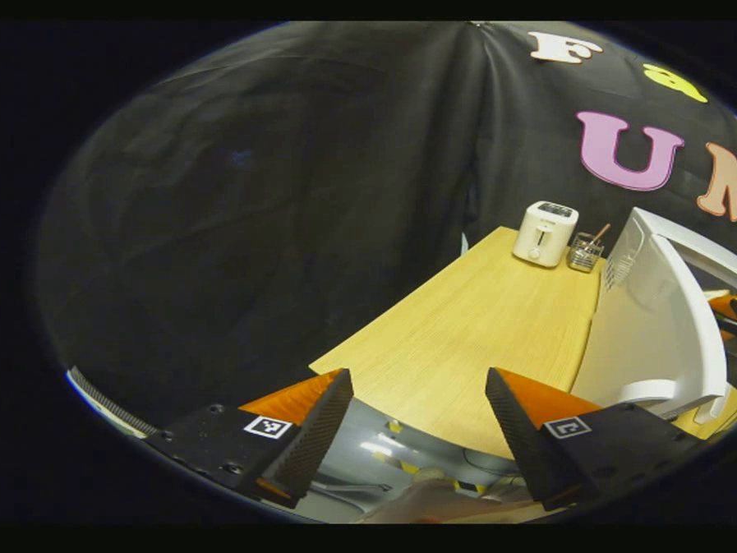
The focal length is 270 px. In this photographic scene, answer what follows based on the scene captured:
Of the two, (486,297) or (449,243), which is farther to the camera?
(449,243)

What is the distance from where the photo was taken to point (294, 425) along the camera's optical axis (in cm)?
7.8

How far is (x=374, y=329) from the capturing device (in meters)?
0.395

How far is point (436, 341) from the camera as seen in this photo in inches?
14.38

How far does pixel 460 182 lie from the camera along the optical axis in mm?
706

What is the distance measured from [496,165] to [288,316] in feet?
2.378

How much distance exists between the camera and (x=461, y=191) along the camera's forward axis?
0.741 m

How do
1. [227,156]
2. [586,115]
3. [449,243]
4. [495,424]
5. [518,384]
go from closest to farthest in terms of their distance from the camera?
[518,384] < [495,424] < [227,156] < [586,115] < [449,243]

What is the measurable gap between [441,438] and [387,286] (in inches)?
17.68

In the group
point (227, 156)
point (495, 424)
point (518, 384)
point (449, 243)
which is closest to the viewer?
point (518, 384)

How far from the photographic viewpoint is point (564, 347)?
321 mm

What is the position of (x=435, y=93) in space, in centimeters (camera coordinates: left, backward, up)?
(-12.5, -45.4, 48.5)

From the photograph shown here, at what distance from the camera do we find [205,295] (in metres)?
0.363

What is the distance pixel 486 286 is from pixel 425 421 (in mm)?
324

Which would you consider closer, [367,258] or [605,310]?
[605,310]

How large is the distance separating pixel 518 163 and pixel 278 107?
66.0 centimetres

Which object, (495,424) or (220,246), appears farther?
(220,246)

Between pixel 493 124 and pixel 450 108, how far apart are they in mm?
167

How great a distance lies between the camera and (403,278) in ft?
2.258

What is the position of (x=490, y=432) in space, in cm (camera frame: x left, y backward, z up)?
(-13.0, -23.1, -21.0)

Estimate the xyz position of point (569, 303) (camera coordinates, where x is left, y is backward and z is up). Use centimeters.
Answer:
(-39.5, -40.6, -6.4)

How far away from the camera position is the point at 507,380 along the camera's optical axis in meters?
0.109

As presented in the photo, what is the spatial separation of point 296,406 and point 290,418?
0.011m
